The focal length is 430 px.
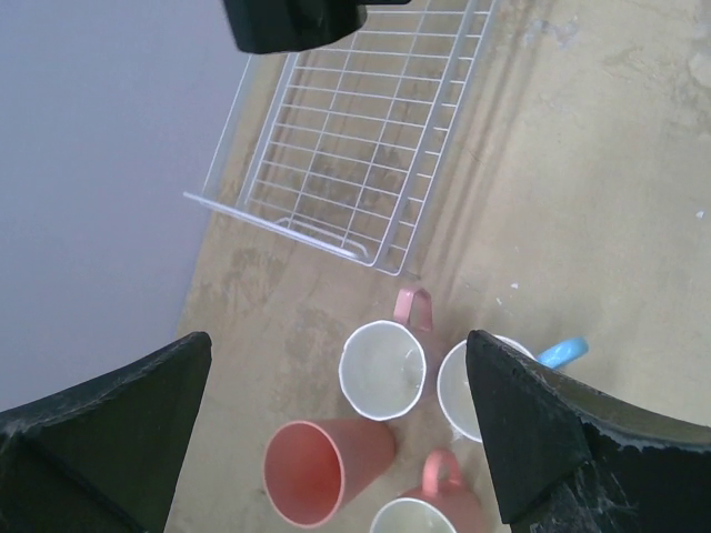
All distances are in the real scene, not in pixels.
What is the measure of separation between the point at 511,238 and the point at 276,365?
0.331m

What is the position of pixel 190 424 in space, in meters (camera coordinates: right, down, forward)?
(-0.052, 0.047, 0.132)

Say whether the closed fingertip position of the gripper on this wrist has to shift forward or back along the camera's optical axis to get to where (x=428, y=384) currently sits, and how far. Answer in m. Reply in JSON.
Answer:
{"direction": "forward", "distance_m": 0.205}

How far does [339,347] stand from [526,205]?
26.3 centimetres

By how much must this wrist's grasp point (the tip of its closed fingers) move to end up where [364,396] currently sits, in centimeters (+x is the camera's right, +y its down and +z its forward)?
(1.2, 8.8, 23.6)

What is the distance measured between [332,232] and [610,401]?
1.576 ft

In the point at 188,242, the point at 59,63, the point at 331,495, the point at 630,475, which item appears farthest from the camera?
the point at 188,242

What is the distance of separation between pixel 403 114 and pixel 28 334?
524 mm

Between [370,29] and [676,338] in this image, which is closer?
[676,338]

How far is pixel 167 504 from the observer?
116 mm

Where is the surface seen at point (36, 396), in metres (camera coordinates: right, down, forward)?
(-0.405, 0.158, 0.532)

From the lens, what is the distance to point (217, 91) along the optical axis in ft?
2.105

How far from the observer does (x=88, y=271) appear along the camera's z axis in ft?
1.801

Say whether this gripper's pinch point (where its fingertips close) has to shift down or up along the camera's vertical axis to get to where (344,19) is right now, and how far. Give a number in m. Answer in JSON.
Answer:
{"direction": "up", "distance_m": 0.168}

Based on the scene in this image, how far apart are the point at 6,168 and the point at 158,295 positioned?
247mm

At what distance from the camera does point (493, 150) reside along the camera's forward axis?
467 mm

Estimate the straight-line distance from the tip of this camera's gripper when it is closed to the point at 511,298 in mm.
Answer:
327

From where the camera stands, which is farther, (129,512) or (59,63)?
(59,63)

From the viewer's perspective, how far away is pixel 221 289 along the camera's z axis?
636mm

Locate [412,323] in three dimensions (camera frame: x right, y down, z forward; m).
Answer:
(0.049, 0.051, 0.412)

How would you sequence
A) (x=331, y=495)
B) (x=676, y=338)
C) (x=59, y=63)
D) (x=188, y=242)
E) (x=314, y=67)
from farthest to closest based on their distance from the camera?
1. (x=188, y=242)
2. (x=314, y=67)
3. (x=59, y=63)
4. (x=331, y=495)
5. (x=676, y=338)

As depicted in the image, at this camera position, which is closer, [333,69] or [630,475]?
[630,475]

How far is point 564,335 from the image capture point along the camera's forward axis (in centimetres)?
40.4

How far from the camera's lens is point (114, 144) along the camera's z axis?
541mm

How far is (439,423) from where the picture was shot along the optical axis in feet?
1.467

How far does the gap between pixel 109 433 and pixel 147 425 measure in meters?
0.016

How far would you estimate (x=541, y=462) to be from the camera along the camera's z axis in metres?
0.090
